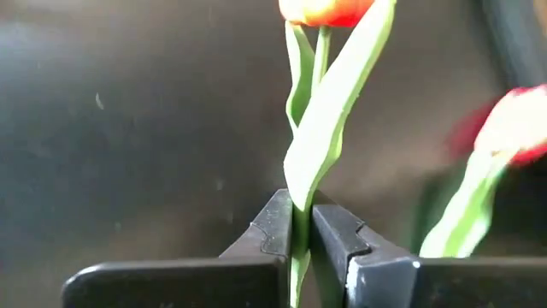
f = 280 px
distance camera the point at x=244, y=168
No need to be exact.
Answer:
18cm
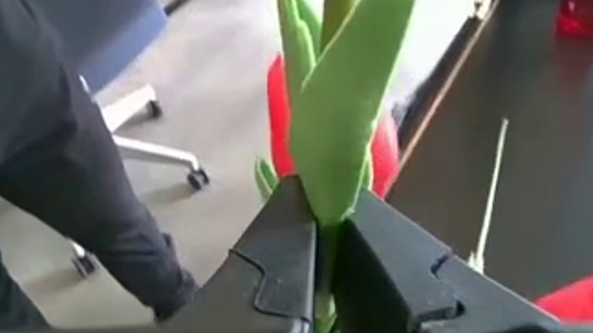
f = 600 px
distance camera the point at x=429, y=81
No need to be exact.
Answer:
69cm
